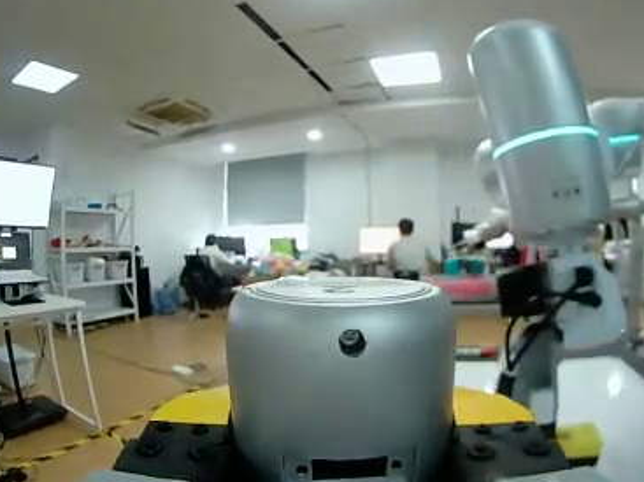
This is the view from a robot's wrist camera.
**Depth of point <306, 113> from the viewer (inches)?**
168.6 inches

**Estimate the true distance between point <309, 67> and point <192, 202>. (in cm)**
349.9 centimeters

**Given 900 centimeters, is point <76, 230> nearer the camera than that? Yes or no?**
yes

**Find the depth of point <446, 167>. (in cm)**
491.9 centimeters

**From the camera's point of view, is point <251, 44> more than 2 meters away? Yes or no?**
yes

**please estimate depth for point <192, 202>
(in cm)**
586.7 centimeters

